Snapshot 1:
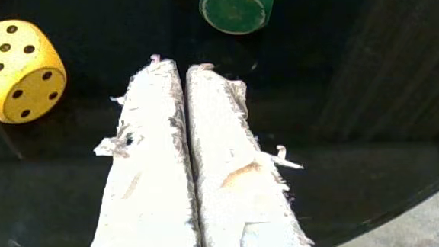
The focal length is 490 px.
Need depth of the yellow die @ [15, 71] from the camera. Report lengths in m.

It's about 0.275 m away.

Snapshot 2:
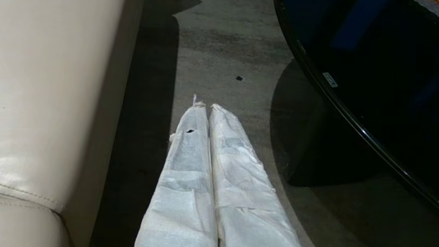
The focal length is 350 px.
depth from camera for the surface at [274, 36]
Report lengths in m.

Approximately 1.229 m.

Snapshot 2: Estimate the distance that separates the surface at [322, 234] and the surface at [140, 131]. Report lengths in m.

Estimated: 0.492 m.

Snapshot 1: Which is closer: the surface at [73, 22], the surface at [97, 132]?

the surface at [97, 132]

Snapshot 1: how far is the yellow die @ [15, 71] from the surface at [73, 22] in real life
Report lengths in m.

About 0.103 m.

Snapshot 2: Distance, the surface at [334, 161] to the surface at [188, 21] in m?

approx 0.688 m

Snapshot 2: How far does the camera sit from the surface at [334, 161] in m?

Around 0.771 m.

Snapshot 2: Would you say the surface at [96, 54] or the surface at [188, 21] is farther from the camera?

The surface at [188, 21] is the farther one.

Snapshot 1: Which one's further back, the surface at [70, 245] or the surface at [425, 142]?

The surface at [425, 142], by depth.

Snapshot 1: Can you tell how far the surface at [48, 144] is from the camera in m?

It's about 0.306 m away.

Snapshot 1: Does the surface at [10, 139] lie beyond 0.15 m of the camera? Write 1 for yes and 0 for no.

1

